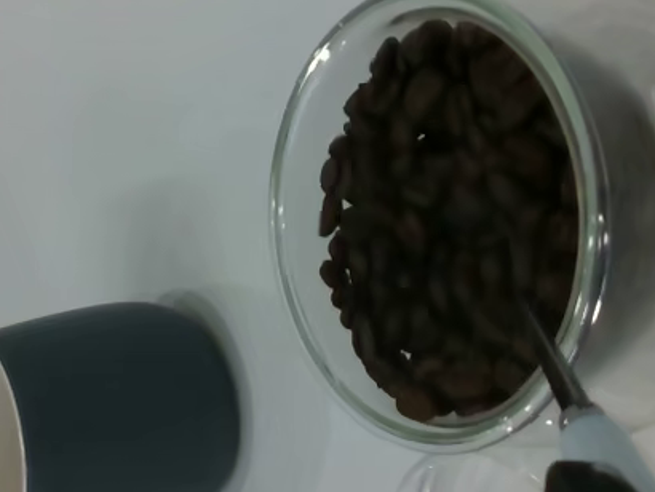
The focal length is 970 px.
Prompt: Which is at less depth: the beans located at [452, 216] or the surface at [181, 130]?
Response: The beans located at [452, 216]

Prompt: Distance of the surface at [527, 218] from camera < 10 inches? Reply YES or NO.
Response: YES

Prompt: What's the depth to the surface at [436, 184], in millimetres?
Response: 194 millimetres

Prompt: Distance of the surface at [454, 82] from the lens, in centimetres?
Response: 18.7 centimetres

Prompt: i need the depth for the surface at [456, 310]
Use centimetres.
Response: 19.3 centimetres

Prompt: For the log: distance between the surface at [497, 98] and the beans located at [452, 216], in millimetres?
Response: 25 millimetres

